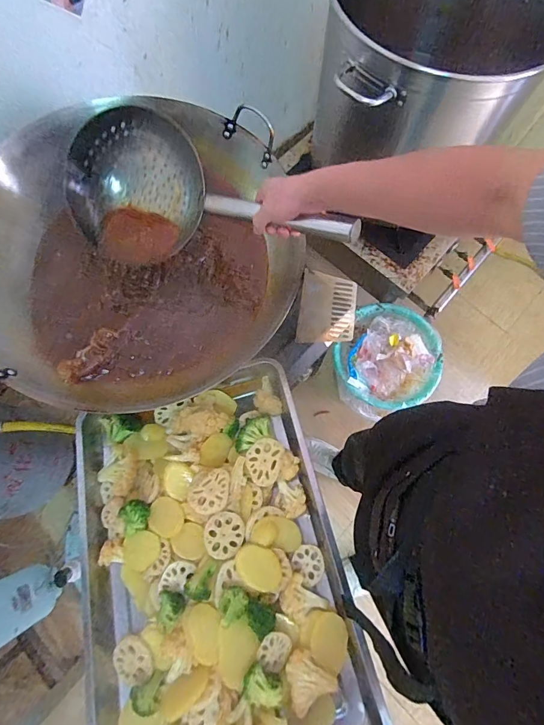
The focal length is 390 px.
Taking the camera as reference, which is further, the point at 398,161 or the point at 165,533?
the point at 165,533

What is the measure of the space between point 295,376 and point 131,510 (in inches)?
16.00

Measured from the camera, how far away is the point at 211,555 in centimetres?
60.3

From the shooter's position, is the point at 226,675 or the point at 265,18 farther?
the point at 265,18

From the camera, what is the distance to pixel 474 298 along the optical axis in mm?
1396

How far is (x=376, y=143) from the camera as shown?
82.4cm

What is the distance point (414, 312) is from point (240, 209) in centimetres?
72.3

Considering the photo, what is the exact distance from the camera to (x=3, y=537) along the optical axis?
3.371 ft

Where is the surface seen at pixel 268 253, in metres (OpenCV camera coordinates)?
(-0.006, -0.210, 0.717)

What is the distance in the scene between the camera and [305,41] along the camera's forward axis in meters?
1.114

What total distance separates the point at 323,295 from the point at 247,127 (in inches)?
13.75

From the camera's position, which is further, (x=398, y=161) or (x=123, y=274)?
(x=123, y=274)

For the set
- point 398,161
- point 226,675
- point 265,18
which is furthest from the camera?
point 265,18

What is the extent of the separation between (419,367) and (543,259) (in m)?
0.821

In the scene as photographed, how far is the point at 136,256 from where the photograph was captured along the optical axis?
0.661 metres

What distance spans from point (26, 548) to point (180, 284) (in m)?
0.839

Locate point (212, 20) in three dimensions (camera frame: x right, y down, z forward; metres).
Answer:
(-0.145, -0.844, 0.876)

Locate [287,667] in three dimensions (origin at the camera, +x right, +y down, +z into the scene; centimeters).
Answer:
(2.2, 41.0, 57.1)

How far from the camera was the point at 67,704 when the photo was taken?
37.04 inches

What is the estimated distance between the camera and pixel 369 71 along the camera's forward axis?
66.9 centimetres

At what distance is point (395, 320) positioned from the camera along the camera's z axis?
1123 mm

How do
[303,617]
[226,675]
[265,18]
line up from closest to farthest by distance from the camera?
1. [226,675]
2. [303,617]
3. [265,18]

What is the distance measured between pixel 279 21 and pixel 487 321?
1195mm
